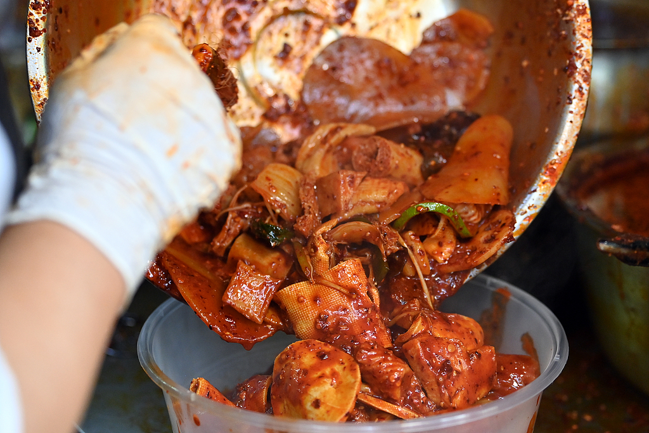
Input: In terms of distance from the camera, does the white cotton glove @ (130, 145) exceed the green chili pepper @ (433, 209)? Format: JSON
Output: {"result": false}
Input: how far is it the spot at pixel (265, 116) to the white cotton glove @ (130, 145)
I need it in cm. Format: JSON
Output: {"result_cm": 28}
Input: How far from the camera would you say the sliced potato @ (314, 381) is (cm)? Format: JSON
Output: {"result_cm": 43}
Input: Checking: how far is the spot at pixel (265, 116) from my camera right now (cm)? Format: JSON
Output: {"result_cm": 62}
